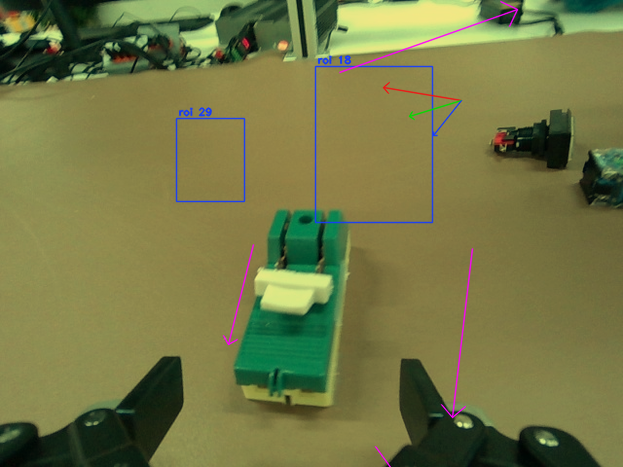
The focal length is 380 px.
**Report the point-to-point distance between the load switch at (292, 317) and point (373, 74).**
I'd say 487mm.

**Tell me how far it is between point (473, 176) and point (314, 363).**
Looks like 235mm.

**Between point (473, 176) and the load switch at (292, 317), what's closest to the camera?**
The load switch at (292, 317) is closer to the camera.

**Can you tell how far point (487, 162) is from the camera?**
That's 341mm.

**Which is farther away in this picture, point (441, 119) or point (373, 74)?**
Point (373, 74), it's more distant.

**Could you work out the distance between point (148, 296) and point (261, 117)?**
~302mm

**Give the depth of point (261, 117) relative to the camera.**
That's 482mm.

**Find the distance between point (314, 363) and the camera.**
The depth is 171mm.

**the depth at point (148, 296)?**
Looks like 256mm.

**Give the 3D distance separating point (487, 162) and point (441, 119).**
Estimated: 106mm.

